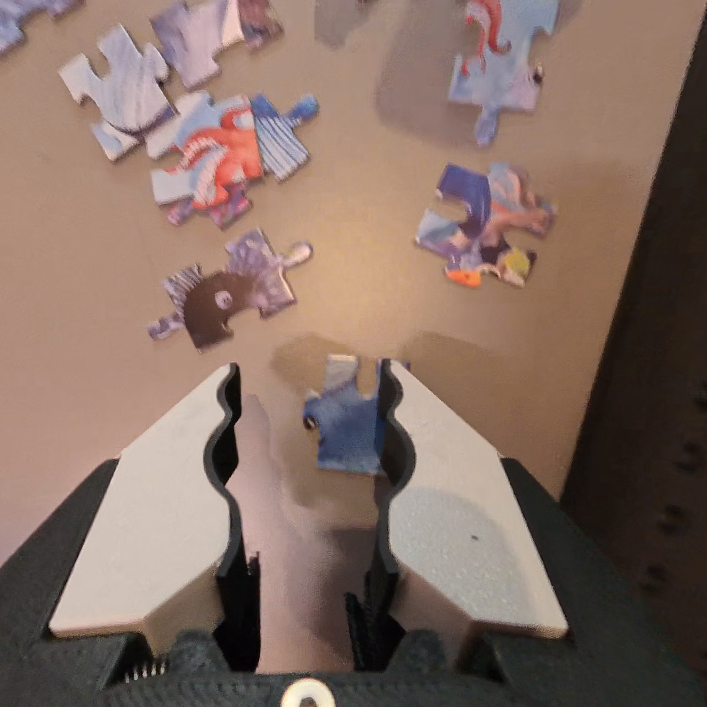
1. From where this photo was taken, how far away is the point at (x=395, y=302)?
About 18.1 cm.
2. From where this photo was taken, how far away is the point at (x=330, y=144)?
About 19.0 cm.
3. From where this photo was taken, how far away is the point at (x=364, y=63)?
About 19.4 cm.
